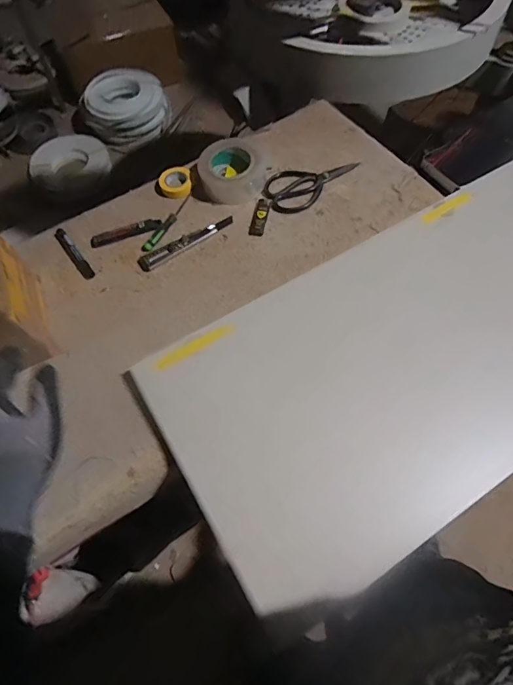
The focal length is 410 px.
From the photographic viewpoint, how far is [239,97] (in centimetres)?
102.3

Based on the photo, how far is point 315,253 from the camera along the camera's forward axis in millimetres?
712

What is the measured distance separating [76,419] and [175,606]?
1004 mm

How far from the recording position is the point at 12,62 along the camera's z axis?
2.216m

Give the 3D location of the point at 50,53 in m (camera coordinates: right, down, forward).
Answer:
(-1.129, -1.584, 2.267)

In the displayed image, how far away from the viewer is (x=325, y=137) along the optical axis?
88.4cm

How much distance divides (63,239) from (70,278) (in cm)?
9.6

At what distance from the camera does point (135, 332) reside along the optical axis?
25.97 inches

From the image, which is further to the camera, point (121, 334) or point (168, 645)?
point (168, 645)

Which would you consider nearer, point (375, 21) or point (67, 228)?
point (67, 228)

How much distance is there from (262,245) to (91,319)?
1.032 ft

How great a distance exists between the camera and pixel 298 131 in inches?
34.43

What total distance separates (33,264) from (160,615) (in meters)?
1.115

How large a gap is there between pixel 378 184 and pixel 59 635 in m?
1.379

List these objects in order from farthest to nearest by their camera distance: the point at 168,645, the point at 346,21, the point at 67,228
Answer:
the point at 168,645 > the point at 346,21 > the point at 67,228

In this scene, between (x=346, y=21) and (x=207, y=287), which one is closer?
(x=207, y=287)

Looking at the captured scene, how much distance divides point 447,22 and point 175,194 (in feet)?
2.823

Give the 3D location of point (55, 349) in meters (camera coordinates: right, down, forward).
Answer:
(-0.313, 0.011, 0.643)

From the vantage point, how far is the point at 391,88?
38.07 inches

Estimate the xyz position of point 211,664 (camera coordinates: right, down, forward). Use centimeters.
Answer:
(-13.6, 96.2, 123.6)

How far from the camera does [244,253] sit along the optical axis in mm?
726

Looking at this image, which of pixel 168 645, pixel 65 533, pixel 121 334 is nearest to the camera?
pixel 65 533

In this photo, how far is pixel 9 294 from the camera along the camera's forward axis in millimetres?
566
